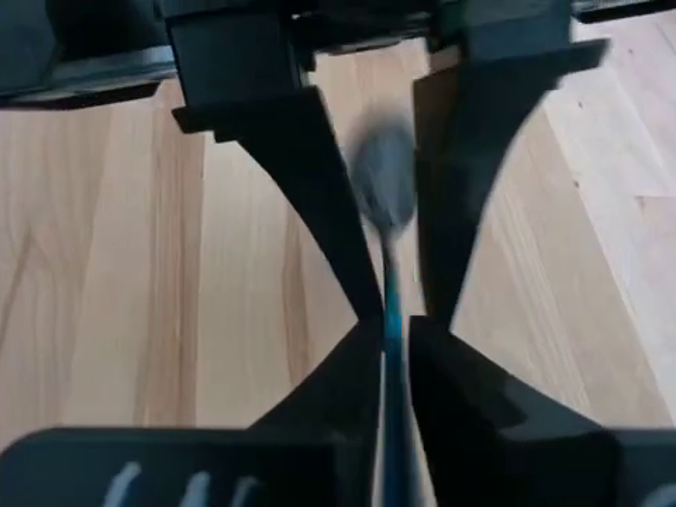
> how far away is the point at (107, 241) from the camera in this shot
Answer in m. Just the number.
0.209
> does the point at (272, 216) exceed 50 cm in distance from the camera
no
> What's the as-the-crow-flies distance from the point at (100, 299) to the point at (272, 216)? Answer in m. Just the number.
0.087
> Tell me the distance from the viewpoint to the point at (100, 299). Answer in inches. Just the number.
7.7
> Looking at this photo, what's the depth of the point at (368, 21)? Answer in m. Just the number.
0.099
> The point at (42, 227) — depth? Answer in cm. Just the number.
20.6
